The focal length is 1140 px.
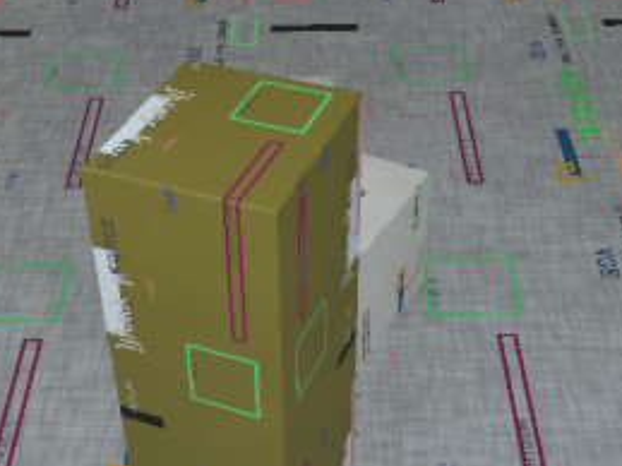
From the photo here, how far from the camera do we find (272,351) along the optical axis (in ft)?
1.267

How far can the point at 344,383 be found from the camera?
476 mm

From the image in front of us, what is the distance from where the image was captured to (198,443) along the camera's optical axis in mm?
431

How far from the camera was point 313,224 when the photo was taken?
387 millimetres

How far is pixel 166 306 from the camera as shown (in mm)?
393

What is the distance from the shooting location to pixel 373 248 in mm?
548

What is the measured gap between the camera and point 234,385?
15.90 inches

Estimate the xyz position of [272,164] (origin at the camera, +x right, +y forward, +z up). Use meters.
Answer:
(-0.013, 0.371, 0.022)

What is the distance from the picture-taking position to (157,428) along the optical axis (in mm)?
436

